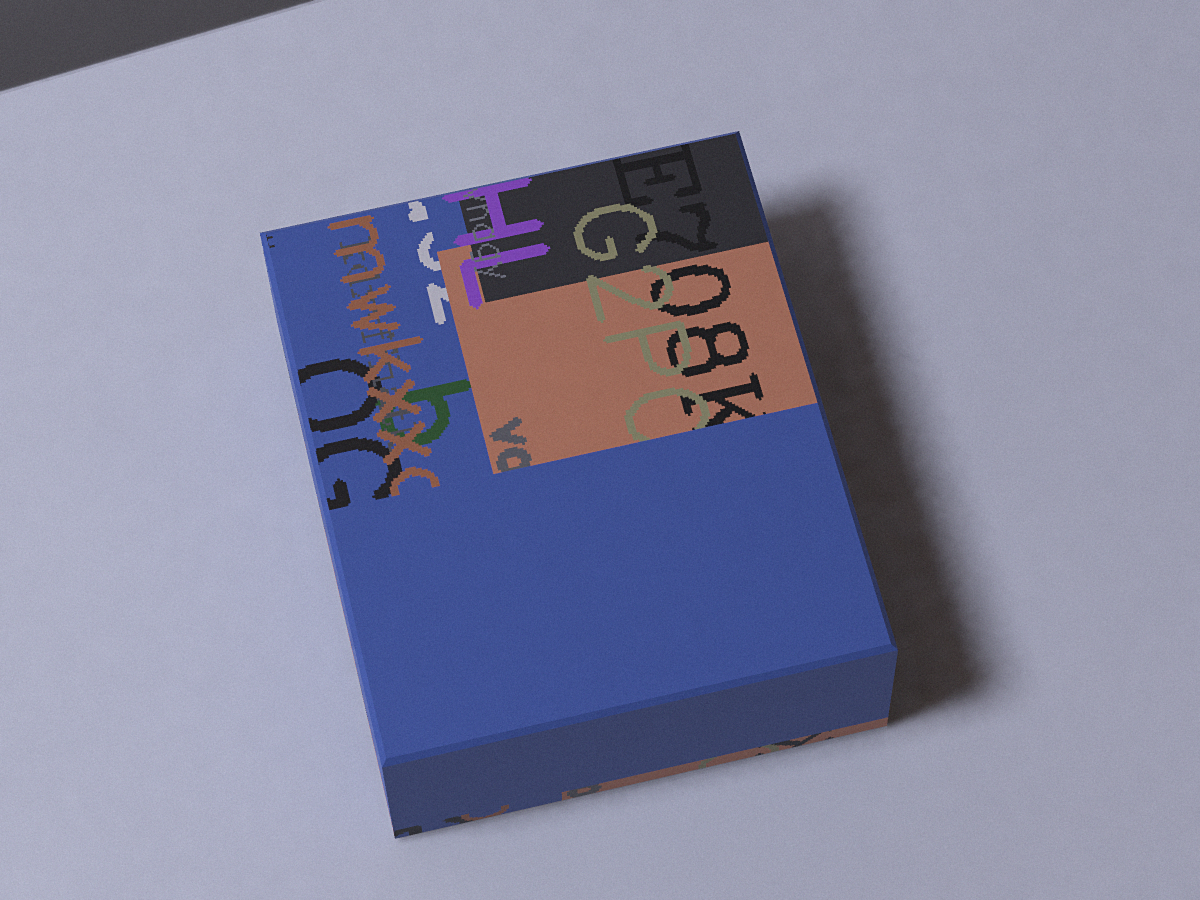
The estimated depth of the box at column 576, row 484 from the camera is 49 cm.
The estimated depth of point column 736, row 600 from the camera is 48 cm.
The estimated depth of point column 263, row 277 from the camera is 54 cm.
The estimated depth of point column 397, row 351 from the camera is 50 cm.
The estimated depth of point column 623, row 419 from the camera is 49 cm.
The estimated depth of point column 346, row 188 from the camera is 54 cm.
